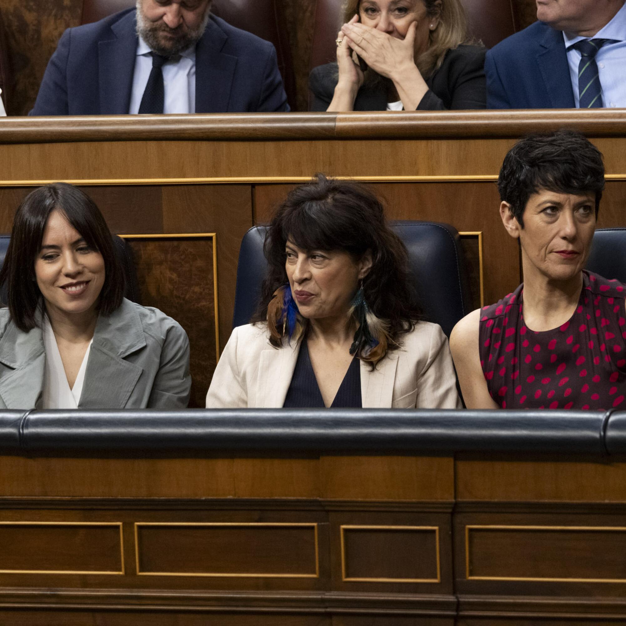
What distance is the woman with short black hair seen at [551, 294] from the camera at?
~7.7 ft
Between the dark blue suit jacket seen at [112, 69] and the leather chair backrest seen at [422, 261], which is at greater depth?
the dark blue suit jacket
